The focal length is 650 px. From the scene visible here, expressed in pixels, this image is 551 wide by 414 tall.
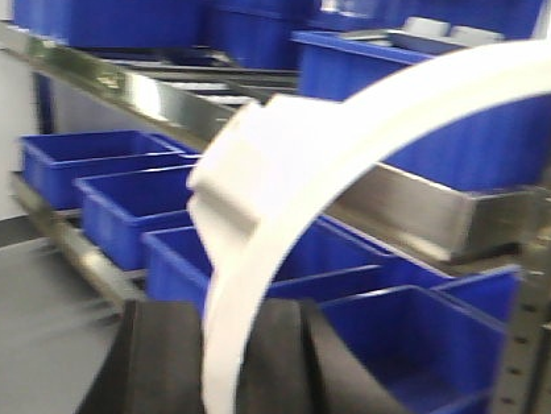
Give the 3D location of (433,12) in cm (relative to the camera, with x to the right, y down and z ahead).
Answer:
(33.0, -41.1, 140.1)

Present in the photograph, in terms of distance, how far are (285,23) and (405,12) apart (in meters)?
0.379

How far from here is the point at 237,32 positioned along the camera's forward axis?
5.974 feet

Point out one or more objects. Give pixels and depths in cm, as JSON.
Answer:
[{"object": "PVC pipe", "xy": [232, 298], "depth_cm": 8.9}]

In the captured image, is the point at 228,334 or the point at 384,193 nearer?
the point at 228,334

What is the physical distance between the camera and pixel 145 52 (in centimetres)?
179.0

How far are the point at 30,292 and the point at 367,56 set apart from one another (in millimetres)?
1809

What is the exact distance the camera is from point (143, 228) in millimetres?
1679

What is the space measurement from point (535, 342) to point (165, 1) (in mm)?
1305

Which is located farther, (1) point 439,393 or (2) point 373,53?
(1) point 439,393

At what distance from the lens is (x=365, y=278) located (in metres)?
1.568

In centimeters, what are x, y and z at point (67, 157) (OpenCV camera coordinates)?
(-72.7, -17.2, 224.1)

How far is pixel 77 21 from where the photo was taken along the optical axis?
5.252 ft

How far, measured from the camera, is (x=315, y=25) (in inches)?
63.69

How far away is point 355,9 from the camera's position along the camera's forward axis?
59.90 inches

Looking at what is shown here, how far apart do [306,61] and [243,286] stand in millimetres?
979

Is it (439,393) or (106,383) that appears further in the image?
(439,393)

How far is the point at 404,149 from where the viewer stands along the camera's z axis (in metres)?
0.806
